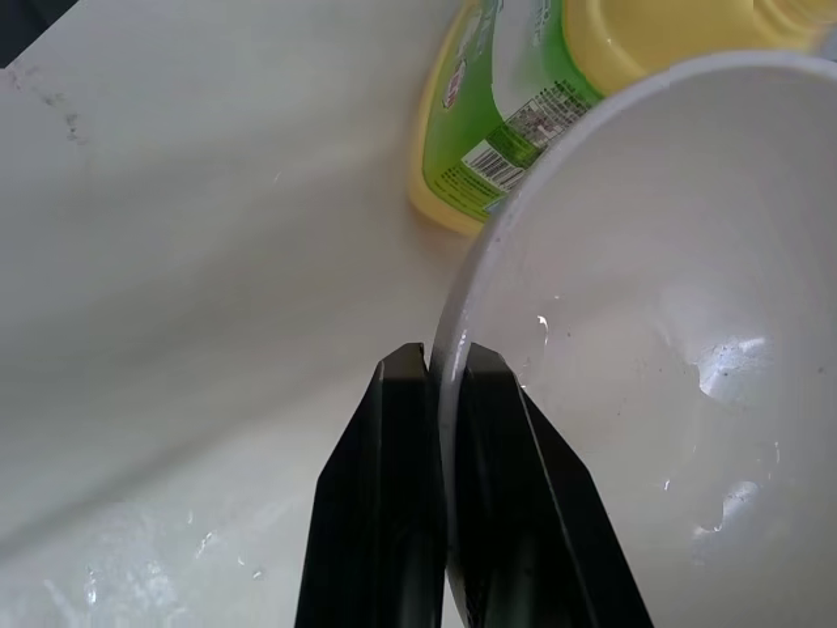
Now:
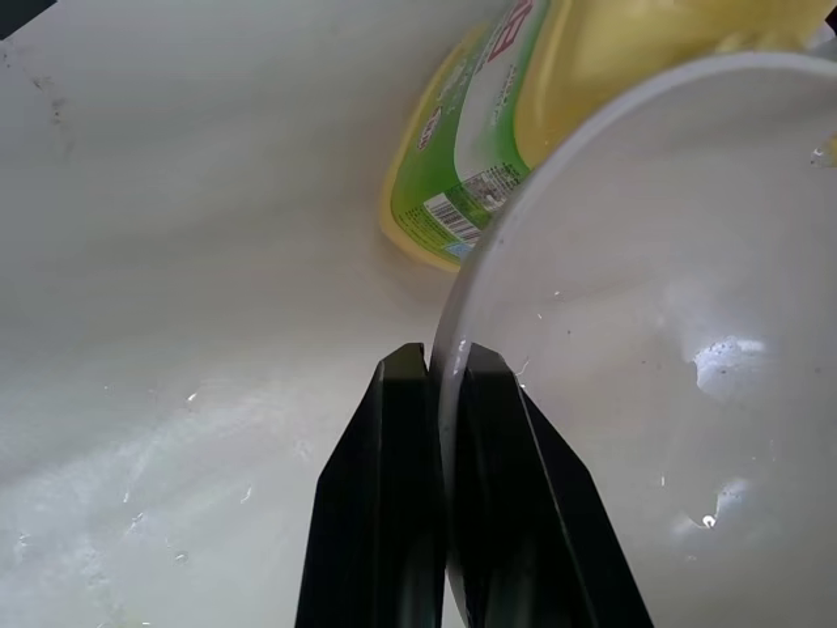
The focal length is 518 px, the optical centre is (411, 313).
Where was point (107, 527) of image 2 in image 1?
[178, 552]
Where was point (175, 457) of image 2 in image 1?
[237, 469]
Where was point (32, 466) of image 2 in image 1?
[92, 496]
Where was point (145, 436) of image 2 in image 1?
[203, 451]
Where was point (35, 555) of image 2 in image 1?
[108, 590]
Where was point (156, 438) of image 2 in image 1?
[215, 452]
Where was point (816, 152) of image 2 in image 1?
out of view
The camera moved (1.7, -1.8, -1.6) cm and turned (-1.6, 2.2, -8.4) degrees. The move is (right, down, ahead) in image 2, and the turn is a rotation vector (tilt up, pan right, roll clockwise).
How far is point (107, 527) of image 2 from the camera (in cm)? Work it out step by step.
Match in image 1: (178, 552)
Lens distortion: small
Without the rotation = (178, 552) rotated by (1.6, -2.2, 8.4) degrees = (125, 501)
Disparity in y = 501 - 527 = -26 px
Pixels from centre = 501 - 313 = 188 px
Depth = (focal length * move down - pixels from centre * move ahead) / disparity = (518 * (-1.8) - 188 * (-1.6)) / (-26) = (-932.4 - (-300.8)) / (-26) = -631.6 / (-26) = 24.3 cm
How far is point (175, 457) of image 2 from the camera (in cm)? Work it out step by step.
Match in image 1: (237, 469)
Lens distortion: small
Without the rotation = (237, 469) rotated by (1.6, -2.2, 8.4) degrees = (196, 427)
Disparity in y = 427 - 457 = -30 px
Pixels from centre = 427 - 313 = 114 px
Depth = (focal length * move down - pixels from centre * move ahead) / disparity = (518 * (-1.8) - 114 * (-1.6)) / (-30) = (-932.4 - (-182.4)) / (-30) = -750 / (-30) = 25.0 cm
